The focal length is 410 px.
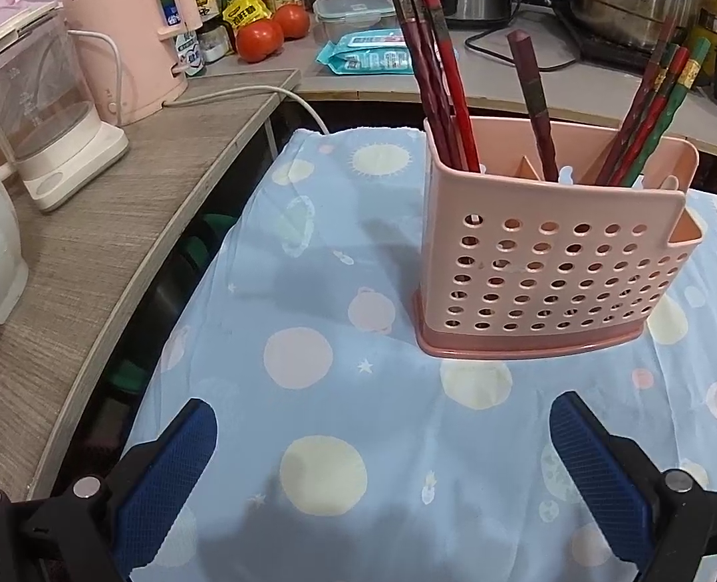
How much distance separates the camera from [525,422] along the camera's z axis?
23.6 cm

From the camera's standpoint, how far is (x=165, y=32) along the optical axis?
42.1cm

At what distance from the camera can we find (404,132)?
0.447m

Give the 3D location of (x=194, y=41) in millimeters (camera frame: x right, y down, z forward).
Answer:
(-287, -422, 564)

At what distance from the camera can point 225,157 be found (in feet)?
1.249

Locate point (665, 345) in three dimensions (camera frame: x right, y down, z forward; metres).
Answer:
(0.242, 0.046, 0.255)

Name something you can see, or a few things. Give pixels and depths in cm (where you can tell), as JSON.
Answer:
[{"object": "pink perforated utensil holder", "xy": [551, 252], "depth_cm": 19.2}, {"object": "glass kettle", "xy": [39, 112]}, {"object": "pink kettle", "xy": [126, 33], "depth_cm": 38.1}, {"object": "blue spotted tablecloth", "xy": [378, 484], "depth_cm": 22.4}]

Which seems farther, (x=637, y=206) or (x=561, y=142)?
(x=561, y=142)

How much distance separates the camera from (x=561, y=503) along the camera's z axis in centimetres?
20.1

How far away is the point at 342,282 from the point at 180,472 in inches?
9.20

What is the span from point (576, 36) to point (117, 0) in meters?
0.733

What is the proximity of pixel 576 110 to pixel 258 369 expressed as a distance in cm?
48.5

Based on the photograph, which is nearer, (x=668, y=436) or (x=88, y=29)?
(x=668, y=436)

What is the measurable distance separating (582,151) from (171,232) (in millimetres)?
317

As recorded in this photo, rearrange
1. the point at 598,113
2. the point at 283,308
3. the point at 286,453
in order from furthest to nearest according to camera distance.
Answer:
1. the point at 598,113
2. the point at 283,308
3. the point at 286,453

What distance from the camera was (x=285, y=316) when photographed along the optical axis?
0.298 m

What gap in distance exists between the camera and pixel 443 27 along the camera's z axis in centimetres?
17.1

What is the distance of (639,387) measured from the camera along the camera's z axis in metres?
0.238
